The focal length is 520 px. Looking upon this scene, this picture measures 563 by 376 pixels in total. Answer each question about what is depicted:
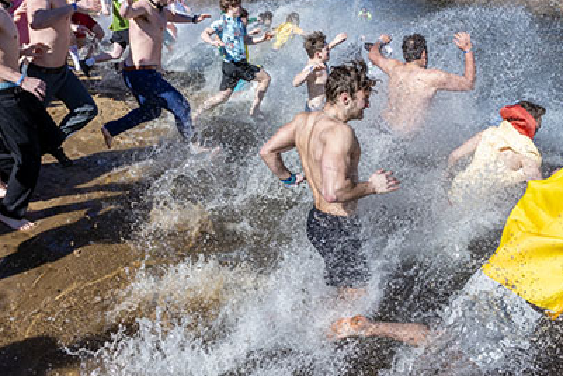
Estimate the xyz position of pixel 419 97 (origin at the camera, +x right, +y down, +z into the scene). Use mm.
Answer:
(1278, -855, 4804)

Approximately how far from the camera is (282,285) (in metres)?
3.75

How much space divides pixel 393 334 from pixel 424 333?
0.19 m

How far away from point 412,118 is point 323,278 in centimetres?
207

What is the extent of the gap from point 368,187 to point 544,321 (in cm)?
196

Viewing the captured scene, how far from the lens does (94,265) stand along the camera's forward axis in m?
3.77

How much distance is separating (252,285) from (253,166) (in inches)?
81.9

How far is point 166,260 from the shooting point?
398cm

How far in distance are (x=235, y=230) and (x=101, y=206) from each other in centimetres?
117

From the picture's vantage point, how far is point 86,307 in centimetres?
335

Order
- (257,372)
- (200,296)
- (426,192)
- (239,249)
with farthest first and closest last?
1. (426,192)
2. (239,249)
3. (200,296)
4. (257,372)

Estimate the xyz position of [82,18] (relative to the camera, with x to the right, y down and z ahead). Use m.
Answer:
(-1.99, -1.69, 5.04)

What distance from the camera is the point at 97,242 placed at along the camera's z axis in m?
4.06

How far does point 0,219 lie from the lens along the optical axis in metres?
3.97

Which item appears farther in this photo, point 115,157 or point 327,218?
point 115,157

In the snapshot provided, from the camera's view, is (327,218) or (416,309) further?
(416,309)

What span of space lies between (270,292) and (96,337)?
1.14 m

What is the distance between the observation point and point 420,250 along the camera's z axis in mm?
4528

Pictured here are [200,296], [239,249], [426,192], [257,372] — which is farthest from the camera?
[426,192]

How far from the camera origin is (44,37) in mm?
4261

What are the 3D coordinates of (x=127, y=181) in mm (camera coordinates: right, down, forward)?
(-1486, -79, 5054)

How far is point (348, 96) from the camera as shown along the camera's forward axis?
2.76 metres

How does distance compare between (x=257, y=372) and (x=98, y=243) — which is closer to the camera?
(x=257, y=372)
